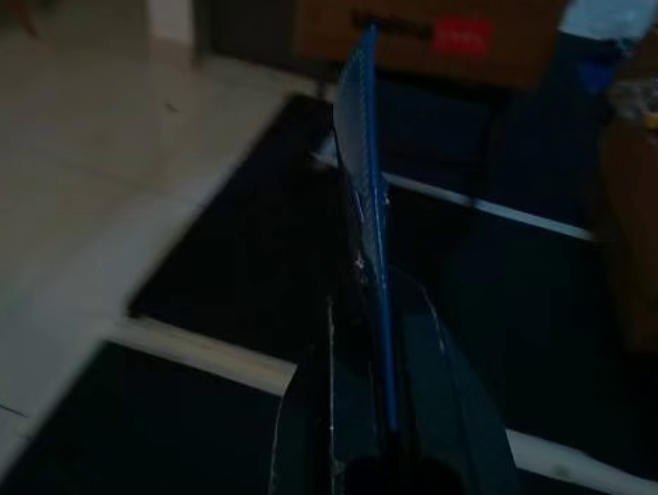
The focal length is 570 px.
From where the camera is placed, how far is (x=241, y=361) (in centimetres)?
97.2

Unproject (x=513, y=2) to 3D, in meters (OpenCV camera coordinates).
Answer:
(0.295, -0.392, 0.891)

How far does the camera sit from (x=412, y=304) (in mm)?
82

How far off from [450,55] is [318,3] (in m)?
0.24

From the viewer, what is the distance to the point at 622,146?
1.15 meters

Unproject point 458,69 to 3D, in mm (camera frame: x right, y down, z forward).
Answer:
(227, -312, 986)

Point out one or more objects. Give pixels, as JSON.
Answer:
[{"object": "wrapper", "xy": [361, 160]}]

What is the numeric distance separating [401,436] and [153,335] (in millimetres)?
986

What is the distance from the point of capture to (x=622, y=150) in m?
1.14

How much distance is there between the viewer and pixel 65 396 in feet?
3.00

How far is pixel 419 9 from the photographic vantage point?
0.91m

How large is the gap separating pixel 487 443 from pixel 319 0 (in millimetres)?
953

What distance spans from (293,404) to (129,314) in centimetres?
102.1

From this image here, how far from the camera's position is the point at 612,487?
888 mm

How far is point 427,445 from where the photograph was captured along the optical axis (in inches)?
2.72
